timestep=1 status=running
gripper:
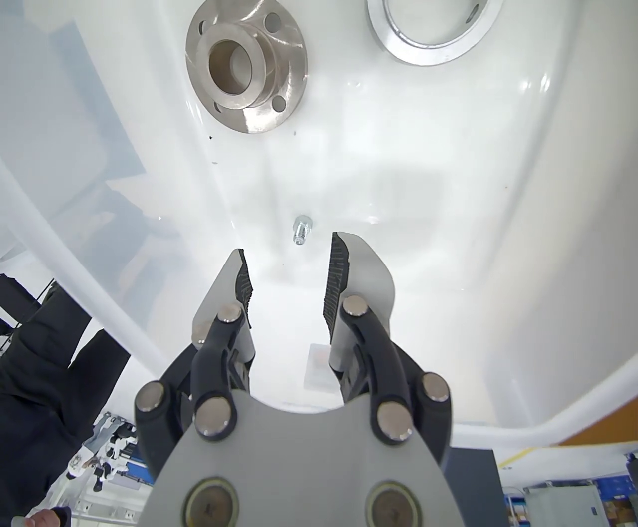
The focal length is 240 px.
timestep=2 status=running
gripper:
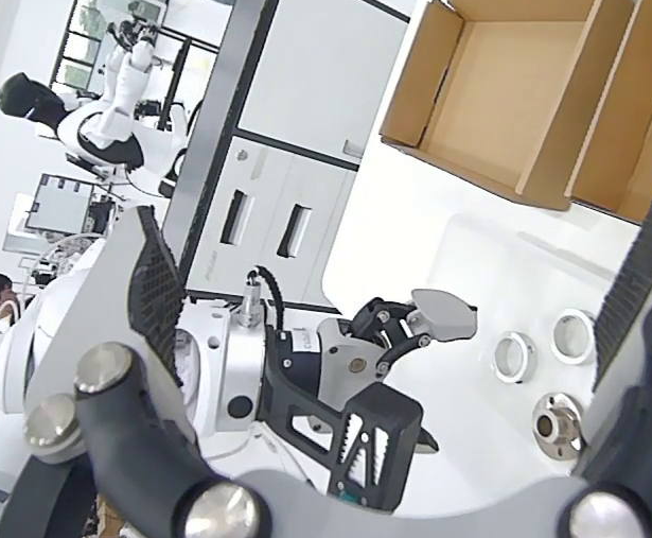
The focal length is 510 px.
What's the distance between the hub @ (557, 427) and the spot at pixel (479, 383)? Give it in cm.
About 12.9 cm.
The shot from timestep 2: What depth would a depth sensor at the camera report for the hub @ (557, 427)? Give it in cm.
About 43.2 cm.
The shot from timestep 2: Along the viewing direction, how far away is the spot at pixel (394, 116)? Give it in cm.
About 70.5 cm.
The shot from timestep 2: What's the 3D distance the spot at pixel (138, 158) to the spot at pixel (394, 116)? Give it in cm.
About 175.4 cm.
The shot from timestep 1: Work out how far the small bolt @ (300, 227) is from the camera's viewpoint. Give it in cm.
About 15.5 cm.
